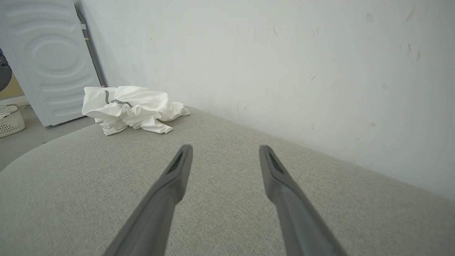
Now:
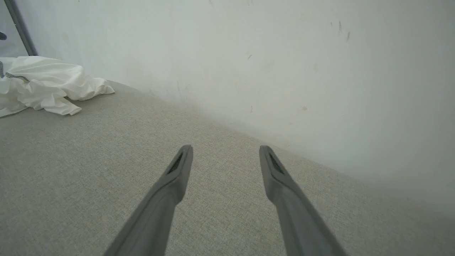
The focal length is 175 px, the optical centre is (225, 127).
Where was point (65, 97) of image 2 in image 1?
[157, 119]
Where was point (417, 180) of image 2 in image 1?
out of view
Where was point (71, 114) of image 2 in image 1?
[166, 132]
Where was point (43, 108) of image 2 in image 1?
[141, 127]
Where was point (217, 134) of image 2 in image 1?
[290, 150]
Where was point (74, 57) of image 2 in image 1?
[140, 84]
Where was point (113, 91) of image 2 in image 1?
[188, 113]
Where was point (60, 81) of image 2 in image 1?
[155, 106]
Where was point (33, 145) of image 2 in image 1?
[147, 157]
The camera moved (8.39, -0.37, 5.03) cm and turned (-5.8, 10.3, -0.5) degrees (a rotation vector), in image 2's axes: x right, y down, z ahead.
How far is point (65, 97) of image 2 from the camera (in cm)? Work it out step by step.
Match in image 1: (157, 119)
Lens distortion: too large to triangulate
Estimated depth ~ 35.7 cm
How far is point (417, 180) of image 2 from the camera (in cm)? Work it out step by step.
Match in image 1: out of view, so can't triangulate
Estimated depth ~ 32.0 cm
